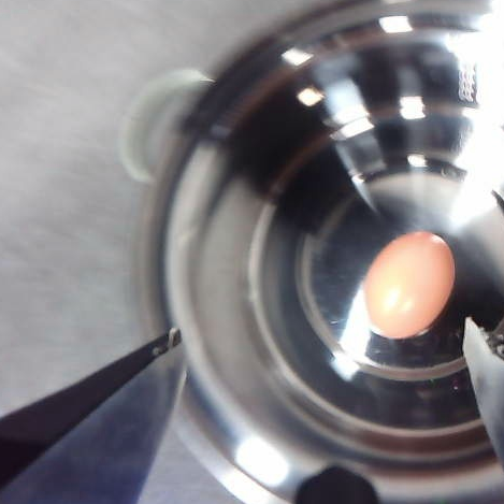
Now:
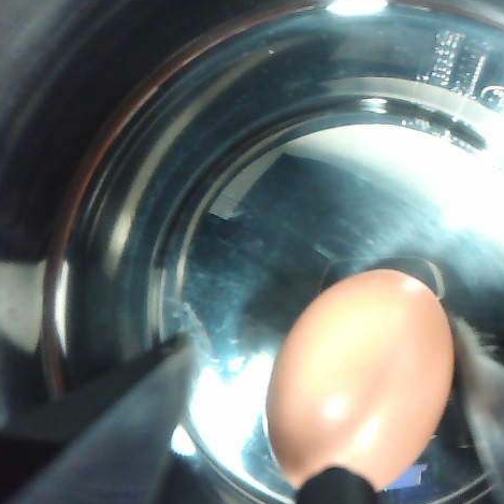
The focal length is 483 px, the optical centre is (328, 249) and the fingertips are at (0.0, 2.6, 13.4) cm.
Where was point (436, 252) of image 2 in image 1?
[448, 232]
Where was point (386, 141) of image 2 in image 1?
[421, 182]
